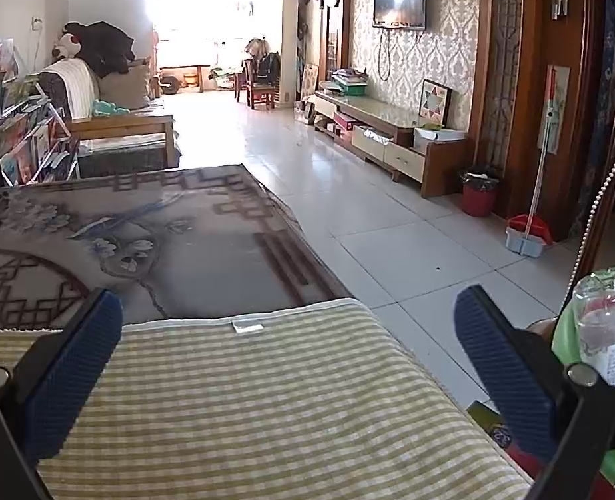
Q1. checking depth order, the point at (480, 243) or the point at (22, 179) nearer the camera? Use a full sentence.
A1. Of the point at (480, 243) and the point at (22, 179), the one in front from the camera's view is the point at (22, 179).

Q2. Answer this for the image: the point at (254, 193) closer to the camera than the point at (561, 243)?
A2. Yes

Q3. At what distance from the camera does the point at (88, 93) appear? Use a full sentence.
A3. Seen from the camera, the point at (88, 93) lies at a depth of 2.36 m.

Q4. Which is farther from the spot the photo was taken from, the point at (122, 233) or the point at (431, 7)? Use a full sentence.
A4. Between the point at (122, 233) and the point at (431, 7), the greater distance from the camera belongs to the point at (431, 7).

